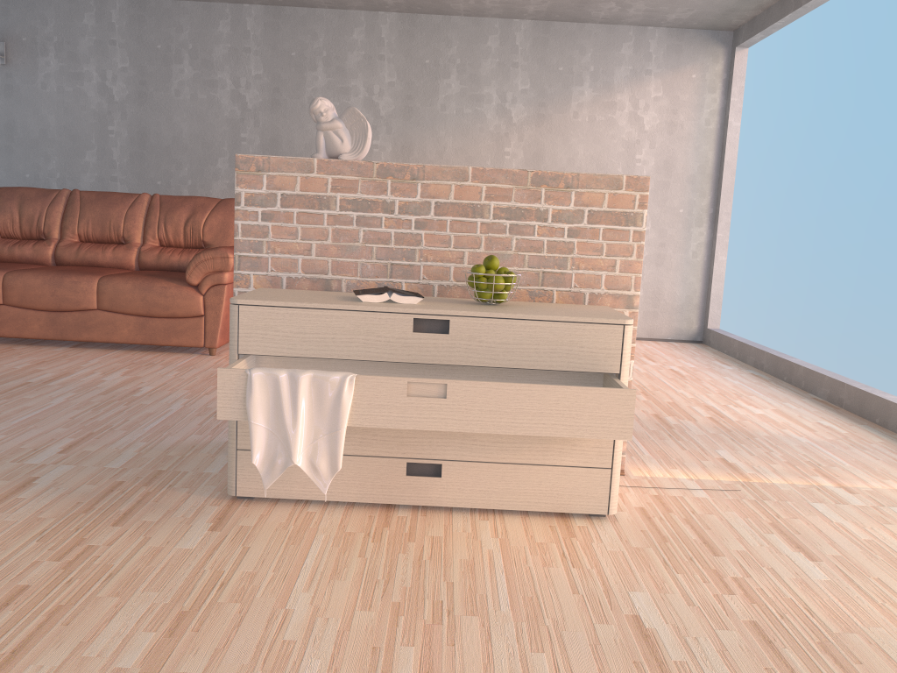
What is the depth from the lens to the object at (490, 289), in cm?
247.9
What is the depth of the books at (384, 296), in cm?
242.0
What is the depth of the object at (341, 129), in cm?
271.4
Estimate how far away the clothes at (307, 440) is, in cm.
210.0
